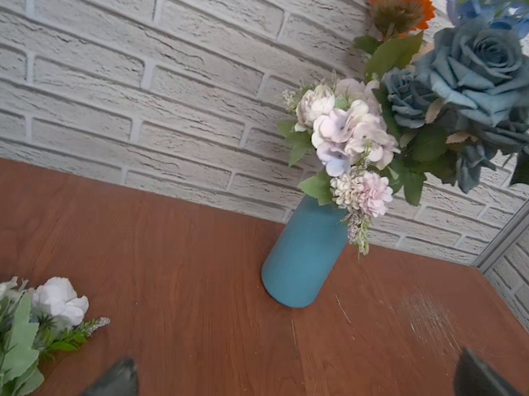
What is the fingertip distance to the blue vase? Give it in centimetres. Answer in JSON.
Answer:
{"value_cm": 35.2}
